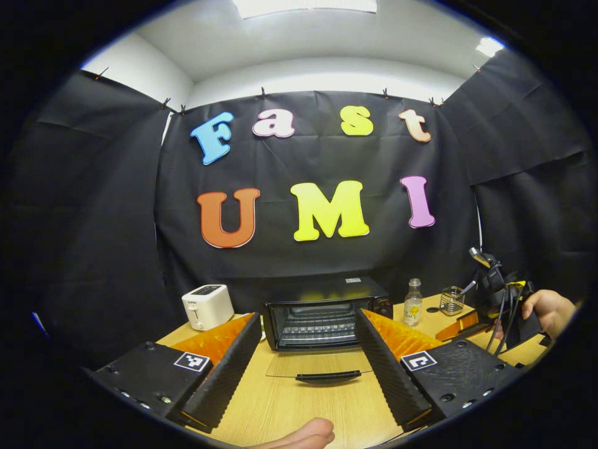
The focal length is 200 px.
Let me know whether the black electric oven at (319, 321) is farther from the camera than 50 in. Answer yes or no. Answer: no
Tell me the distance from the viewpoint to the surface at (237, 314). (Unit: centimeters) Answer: 73.0 cm
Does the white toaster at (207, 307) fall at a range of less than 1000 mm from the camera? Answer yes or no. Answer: yes
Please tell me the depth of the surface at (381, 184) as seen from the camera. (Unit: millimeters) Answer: 842 mm
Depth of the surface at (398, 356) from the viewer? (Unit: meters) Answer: 0.067 m
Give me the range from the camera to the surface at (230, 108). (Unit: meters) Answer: 0.901 m
